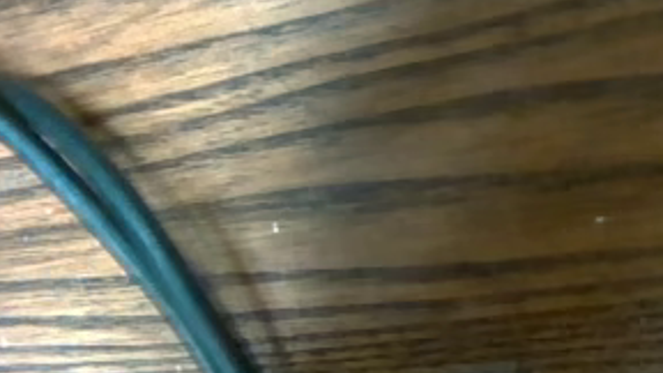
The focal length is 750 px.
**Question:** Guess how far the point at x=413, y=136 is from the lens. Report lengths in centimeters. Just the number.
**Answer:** 8.8

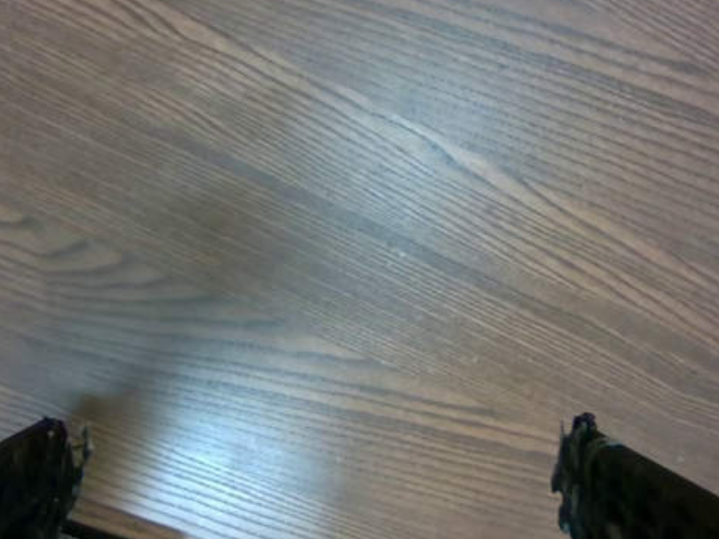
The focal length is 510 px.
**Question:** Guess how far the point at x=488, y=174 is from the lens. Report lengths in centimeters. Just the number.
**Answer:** 36.1

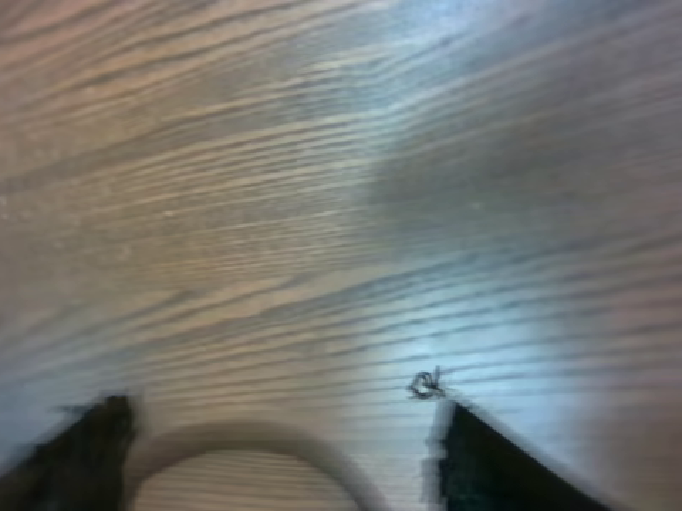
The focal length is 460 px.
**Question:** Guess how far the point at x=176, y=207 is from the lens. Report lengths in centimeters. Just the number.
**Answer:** 24.4

